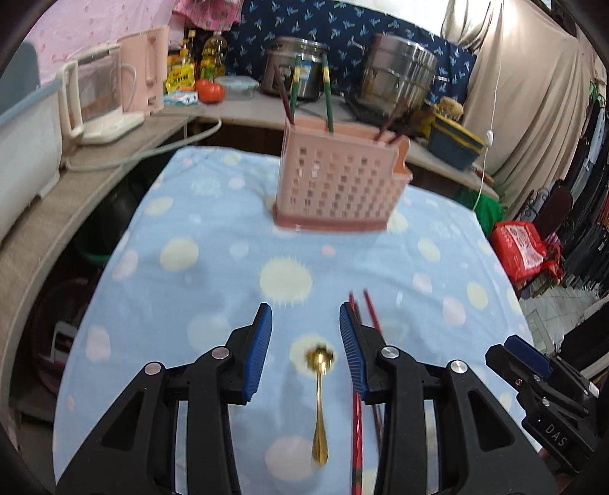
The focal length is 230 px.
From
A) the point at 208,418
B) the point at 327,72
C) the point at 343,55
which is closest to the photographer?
the point at 208,418

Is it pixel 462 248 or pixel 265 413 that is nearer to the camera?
pixel 265 413

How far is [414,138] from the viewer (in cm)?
79.1

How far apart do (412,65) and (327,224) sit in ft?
2.296

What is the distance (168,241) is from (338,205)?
236 mm

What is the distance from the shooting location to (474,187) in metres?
0.654

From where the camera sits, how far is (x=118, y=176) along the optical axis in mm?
269

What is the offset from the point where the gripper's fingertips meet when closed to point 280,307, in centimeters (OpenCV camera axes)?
(-2.6, 3.0, 11.7)

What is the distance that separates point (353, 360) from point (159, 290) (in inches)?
9.11

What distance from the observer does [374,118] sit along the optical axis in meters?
0.719

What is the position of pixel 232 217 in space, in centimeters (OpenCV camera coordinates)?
(-10.5, -4.2, 32.7)

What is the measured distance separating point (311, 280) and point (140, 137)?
435mm

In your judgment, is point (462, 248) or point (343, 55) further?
point (343, 55)

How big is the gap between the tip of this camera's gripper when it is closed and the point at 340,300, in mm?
146

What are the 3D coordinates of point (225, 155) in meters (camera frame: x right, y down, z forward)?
(-0.168, -0.193, 0.446)

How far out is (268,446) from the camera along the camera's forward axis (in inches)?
5.75

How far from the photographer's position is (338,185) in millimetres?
291

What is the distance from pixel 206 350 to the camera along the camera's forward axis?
197 mm

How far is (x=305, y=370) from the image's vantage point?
20.4cm

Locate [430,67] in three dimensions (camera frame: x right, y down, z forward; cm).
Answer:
(44.2, -63.3, 55.3)

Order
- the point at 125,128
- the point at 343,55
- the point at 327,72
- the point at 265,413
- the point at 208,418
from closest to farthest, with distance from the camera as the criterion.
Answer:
the point at 208,418
the point at 265,413
the point at 327,72
the point at 125,128
the point at 343,55

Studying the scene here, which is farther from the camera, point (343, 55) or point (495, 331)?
point (343, 55)

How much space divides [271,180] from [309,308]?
256mm

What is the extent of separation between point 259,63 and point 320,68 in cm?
40.4

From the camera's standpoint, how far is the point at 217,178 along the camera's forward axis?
1.278 ft

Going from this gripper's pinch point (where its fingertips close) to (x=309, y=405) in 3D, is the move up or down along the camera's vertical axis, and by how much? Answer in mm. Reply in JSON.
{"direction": "down", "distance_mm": 111}

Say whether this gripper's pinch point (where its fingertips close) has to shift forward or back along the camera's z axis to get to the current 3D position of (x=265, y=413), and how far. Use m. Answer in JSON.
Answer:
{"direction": "forward", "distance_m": 0.037}
